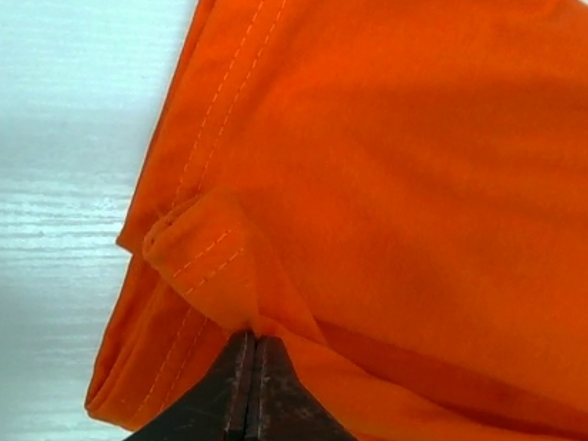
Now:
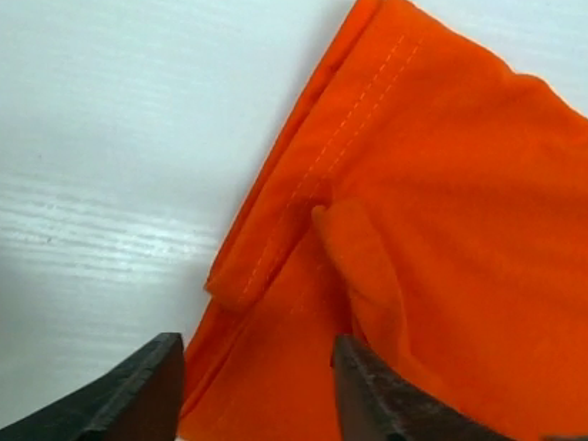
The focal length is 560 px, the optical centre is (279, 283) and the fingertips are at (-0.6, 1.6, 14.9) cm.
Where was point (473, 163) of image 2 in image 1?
[413, 56]
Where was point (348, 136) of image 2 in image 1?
[258, 44]
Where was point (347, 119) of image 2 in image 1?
[253, 23]
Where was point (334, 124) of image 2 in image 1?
[239, 30]
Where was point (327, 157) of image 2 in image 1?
[237, 72]
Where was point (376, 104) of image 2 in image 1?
[284, 0]
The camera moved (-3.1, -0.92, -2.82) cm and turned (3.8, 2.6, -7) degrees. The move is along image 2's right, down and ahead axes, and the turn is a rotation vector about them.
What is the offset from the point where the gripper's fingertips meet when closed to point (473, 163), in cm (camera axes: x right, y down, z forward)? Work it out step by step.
In image 1: (413, 56)
Lens distortion: small
With the camera's turn undone = (413, 56) rotated by (-3.8, -2.6, 7) degrees = (407, 116)
Parallax in x = 407 - 473 = -66 px
Pixels from centre = 407 - 279 = 128 px
Depth = (focal length * move right - pixels from centre * move ahead) / parallax = (560 * (-3.1) - 128 * (-2.82)) / (-66) = (-1736 - (-360.96)) / (-66) = -1375.04 / (-66) = 20.8 cm
Right of the camera = (x - centre x) * depth / focal length = (473 - 279) * 20.8 / 560 = 7.2 cm
Down from the camera = (y - centre y) * depth / focal length = (163 - 283) * 20.8 / 560 = -4.5 cm
From the fingertips = (right, down, depth) - fingertips = (7.2, -4.5, 20.8) - (-0.6, 1.6, 14.9) = (7.8, -6.1, 5.9) cm
If I closed now, would that point be between the fingertips? no
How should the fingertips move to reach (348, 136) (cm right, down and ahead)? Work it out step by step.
In image 1: (258, 44)
Lens distortion: small
With the camera's turn undone = (258, 44) rotated by (-3.8, -2.6, 7) degrees = (260, 84)
Parallax in x = 260 - 348 = -88 px
Pixels from centre = 260 - 279 = -19 px
Depth = (focal length * move right - pixels from centre * move ahead) / parallax = (560 * (-3.1) - (-19) * (-2.82)) / (-88) = (-1736 - 53.58) / (-88) = -1789.58 / (-88) = 20.3 cm
Right of the camera = (x - centre x) * depth / focal length = (348 - 279) * 20.3 / 560 = 2.5 cm
Down from the camera = (y - centre y) * depth / focal length = (136 - 283) * 20.3 / 560 = -5.3 cm
From the fingertips = (right, down, depth) - fingertips = (2.5, -5.3, 20.3) - (-0.6, 1.6, 14.9) = (3.1, -6.9, 5.4) cm
If I closed now, would that point be between the fingertips? no
